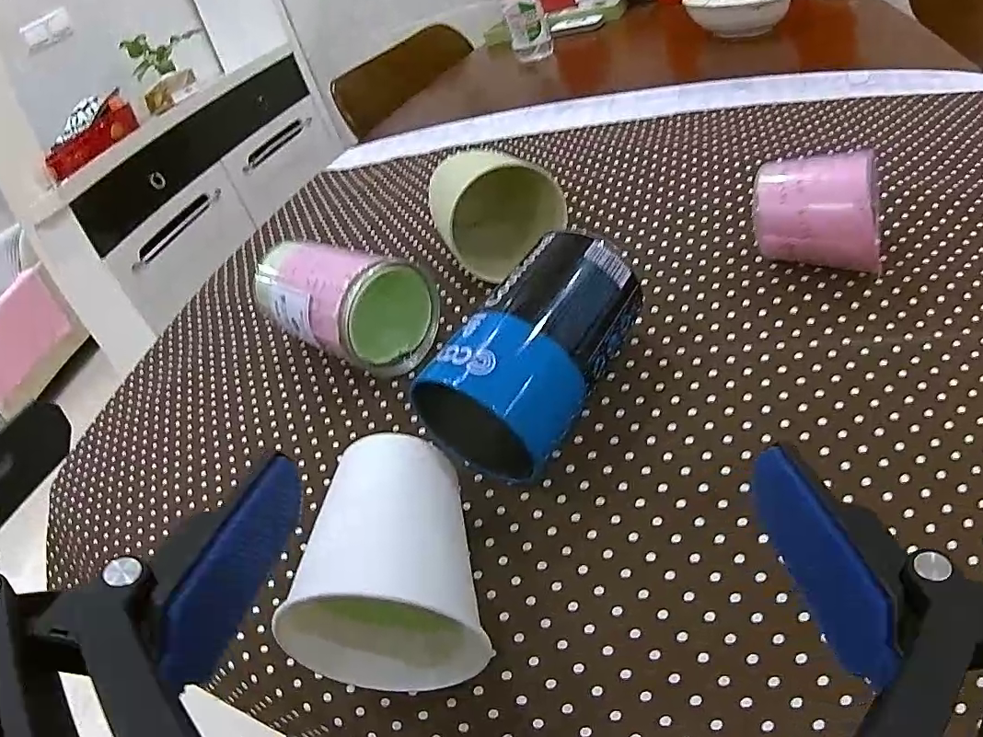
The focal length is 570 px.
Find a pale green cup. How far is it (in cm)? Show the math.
Location: (496, 211)
Endpoints: (445, 244), (537, 164)
Span in pixels = √((537 − 445)² + (244 − 164)²) = 122 px
Real span ≈ 7.8 cm
Distance = focal length × real span ÷ span in pixels = 570 × 7.8 ÷ 122 = 36.4 cm
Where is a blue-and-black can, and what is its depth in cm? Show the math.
Location: (535, 348)
Endpoints: (473, 315), (591, 387)
Span in pixels = √((591 − 473)² + (387 − 315)²) = 138 px
Real span ≈ 6.1 cm
Distance = focal length × real span ÷ span in pixels = 570 × 6.1 ÷ 138 = 25.2 cm
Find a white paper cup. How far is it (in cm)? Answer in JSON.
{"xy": [387, 578], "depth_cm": 15.4}
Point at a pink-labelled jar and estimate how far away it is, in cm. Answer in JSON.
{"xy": [349, 306], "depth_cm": 30.3}
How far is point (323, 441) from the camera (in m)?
0.307
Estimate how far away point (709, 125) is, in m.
0.490
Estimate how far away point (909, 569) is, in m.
0.062
